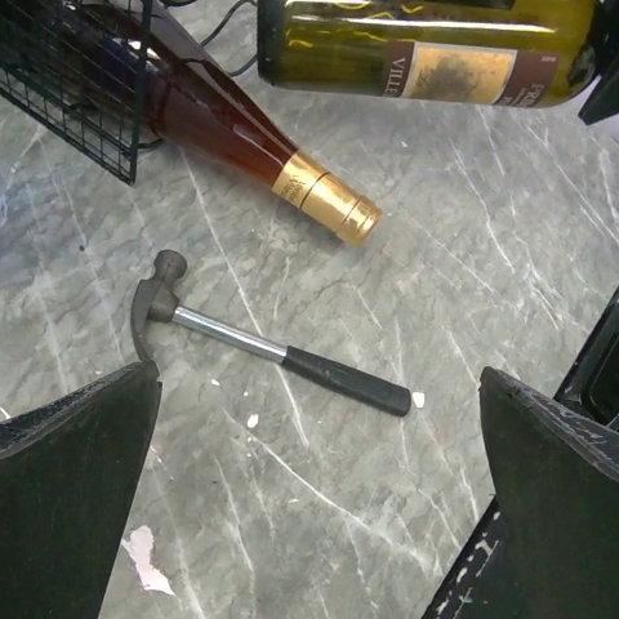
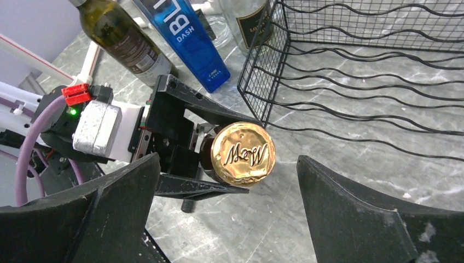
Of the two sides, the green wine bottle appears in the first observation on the right.
